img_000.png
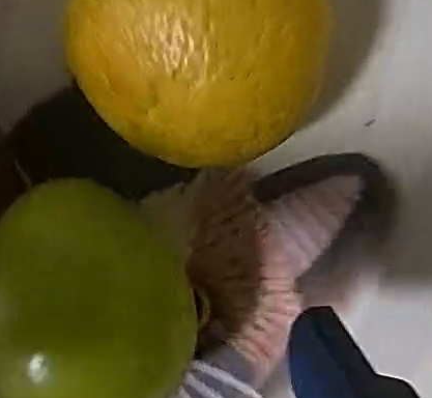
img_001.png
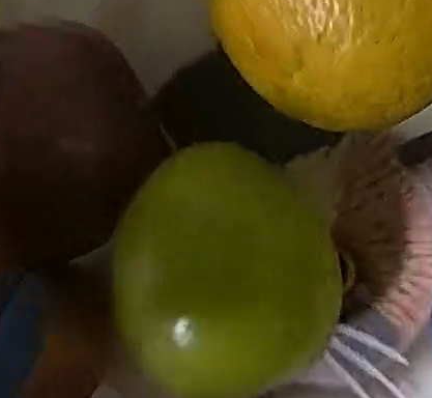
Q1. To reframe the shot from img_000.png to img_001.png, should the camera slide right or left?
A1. left

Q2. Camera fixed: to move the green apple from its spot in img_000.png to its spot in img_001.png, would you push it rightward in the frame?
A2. yes

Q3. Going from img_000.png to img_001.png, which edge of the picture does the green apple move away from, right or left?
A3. left

